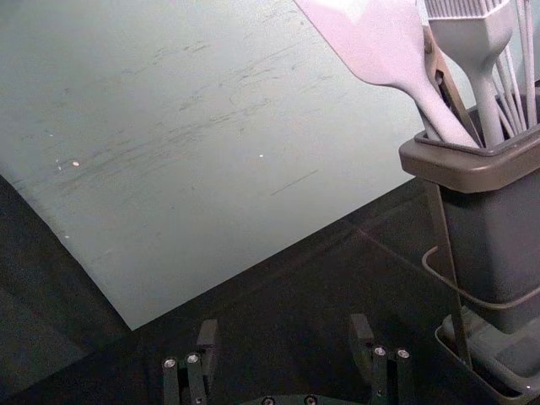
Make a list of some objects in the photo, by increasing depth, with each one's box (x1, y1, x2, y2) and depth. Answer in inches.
1. pink silicone spatula: [295, 0, 478, 148]; 5.8 in
2. dark gray utensil holder: [399, 127, 540, 333]; 5.9 in

